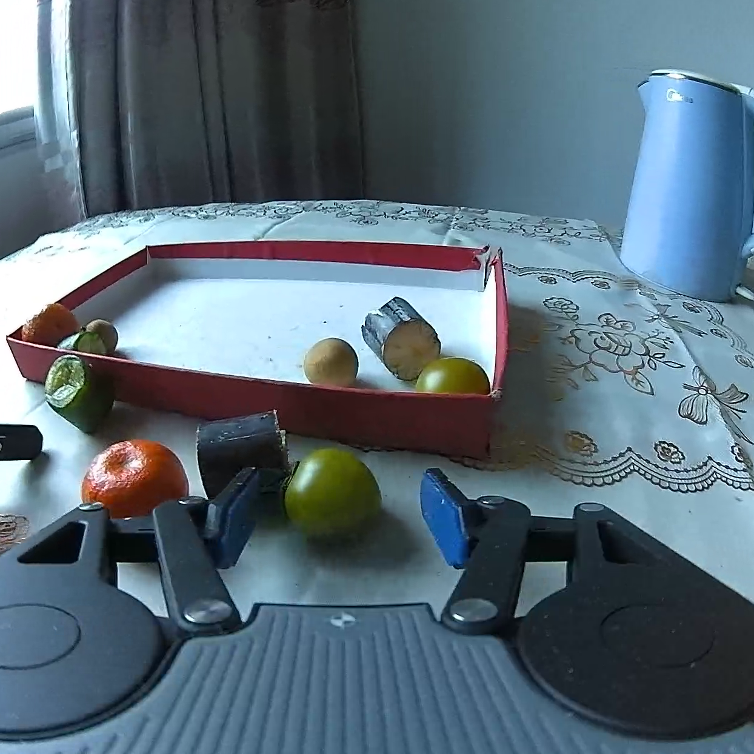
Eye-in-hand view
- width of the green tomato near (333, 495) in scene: 0.033 metres
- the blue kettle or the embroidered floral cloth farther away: The blue kettle
